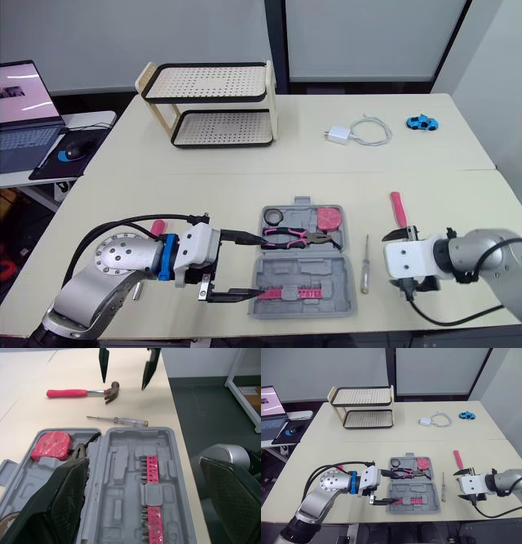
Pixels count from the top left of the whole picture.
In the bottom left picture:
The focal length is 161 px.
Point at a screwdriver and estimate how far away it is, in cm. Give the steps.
Location: (117, 420)
Edges: (86, 417), (147, 424)
Apparent size = √((147 - 86)² + (424 - 417)²) = 61 px
True size ≈ 13.0 cm
Depth = focal length × true size / apparent size = 161 × 13.0 / 61 = 34.3 cm
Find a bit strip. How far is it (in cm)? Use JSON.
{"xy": [152, 471], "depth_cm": 23.2}
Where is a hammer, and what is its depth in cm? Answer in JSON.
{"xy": [82, 391], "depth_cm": 38.3}
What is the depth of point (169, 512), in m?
0.205
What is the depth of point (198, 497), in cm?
22.3
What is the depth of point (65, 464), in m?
0.081
